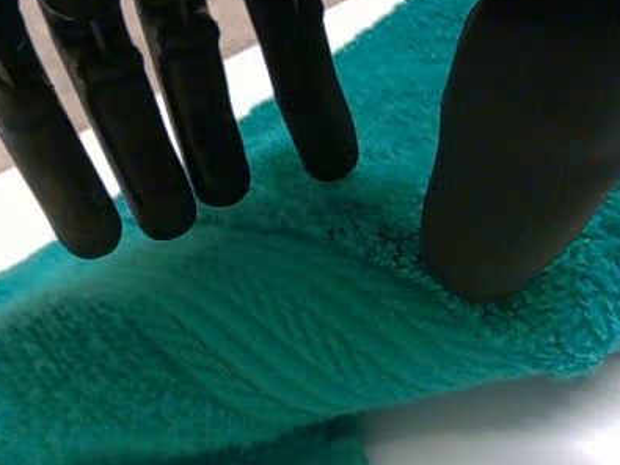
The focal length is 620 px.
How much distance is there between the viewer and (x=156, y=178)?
5.07 inches

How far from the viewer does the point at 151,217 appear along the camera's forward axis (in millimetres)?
130

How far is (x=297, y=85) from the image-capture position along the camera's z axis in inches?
5.86

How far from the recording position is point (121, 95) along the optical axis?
12.4 centimetres

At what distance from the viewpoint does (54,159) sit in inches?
4.68
